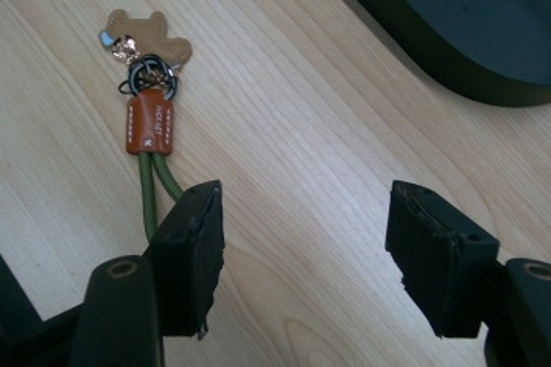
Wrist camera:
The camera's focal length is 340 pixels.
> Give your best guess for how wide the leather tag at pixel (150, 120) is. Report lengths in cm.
2.4
